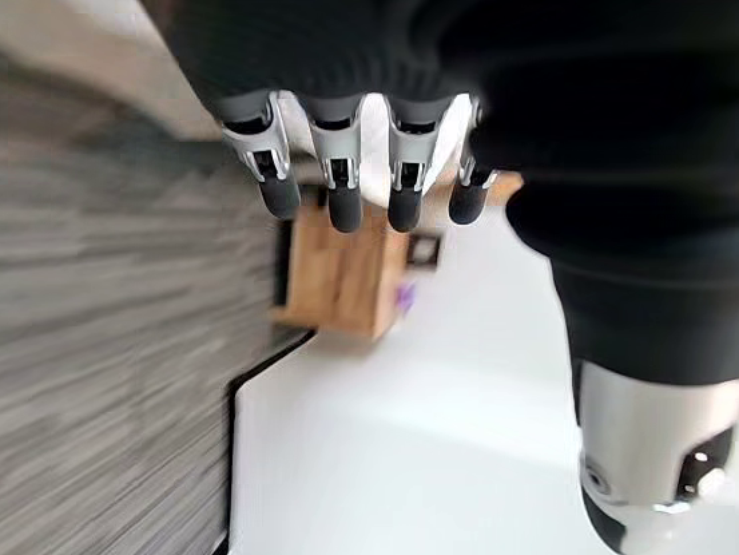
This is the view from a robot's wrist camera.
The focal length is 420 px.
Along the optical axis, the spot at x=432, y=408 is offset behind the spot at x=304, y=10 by 47.3 inches.
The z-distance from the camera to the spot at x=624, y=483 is 3.8 inches.
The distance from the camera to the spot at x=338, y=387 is 53.0 inches.
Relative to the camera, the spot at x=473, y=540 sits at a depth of 43.2 inches.
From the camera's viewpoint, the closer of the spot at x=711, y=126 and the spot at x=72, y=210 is the spot at x=711, y=126.
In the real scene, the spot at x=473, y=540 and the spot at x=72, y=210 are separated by 47.4 inches, point to point.
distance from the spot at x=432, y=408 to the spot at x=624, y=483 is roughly 48.7 inches
